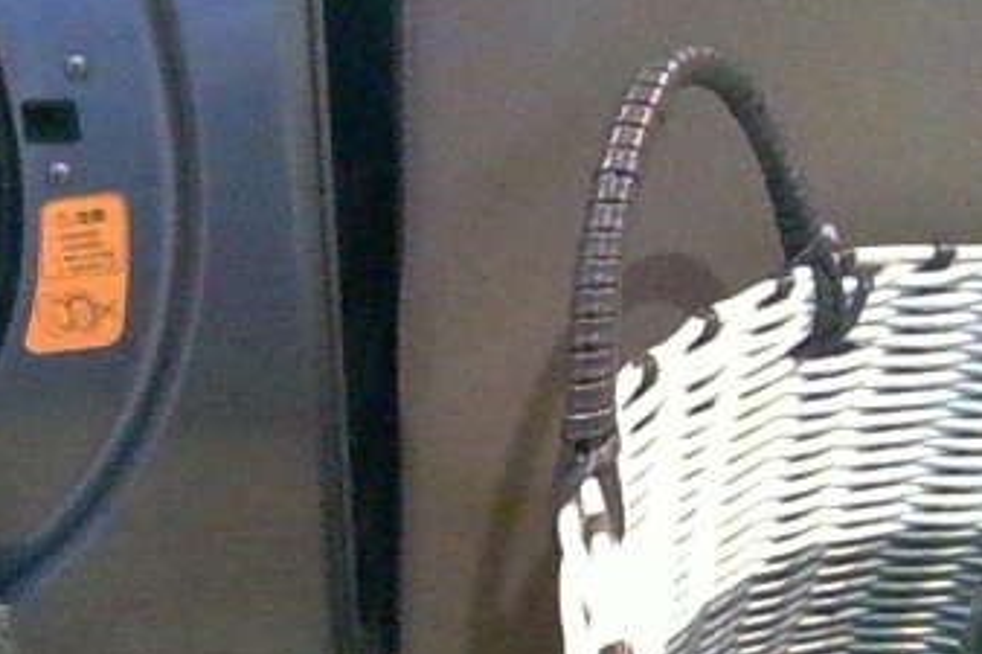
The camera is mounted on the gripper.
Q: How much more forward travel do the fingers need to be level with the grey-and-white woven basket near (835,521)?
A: 26 centimeters.
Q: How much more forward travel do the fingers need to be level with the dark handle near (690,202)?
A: 31 centimeters.
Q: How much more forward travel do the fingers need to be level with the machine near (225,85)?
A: 29 centimeters.
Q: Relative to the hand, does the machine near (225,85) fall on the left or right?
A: Left.
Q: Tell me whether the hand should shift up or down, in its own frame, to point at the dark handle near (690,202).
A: Down.
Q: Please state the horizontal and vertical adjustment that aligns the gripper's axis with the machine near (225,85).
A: Left by 5 centimeters, then down by 4 centimeters.
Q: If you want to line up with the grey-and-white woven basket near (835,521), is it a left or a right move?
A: Right.
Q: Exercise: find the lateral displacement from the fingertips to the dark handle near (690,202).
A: Right by 11 centimeters.
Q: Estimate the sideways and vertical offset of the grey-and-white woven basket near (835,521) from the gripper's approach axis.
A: Right by 16 centimeters, then down by 19 centimeters.
